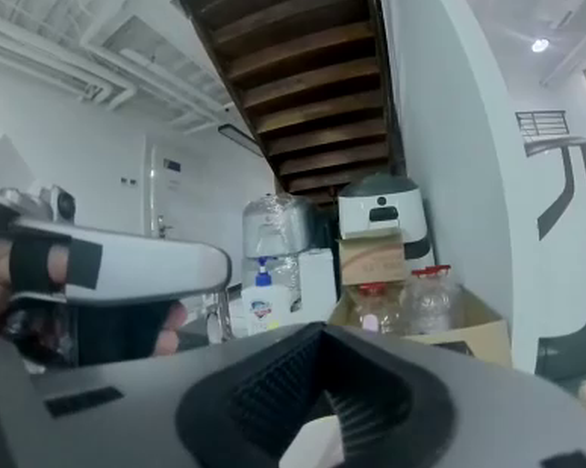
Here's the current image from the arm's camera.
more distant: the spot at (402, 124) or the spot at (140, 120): The spot at (140, 120)
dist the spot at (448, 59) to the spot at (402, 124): 1.4m
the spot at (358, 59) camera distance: 1.4m
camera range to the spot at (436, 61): 0.7m
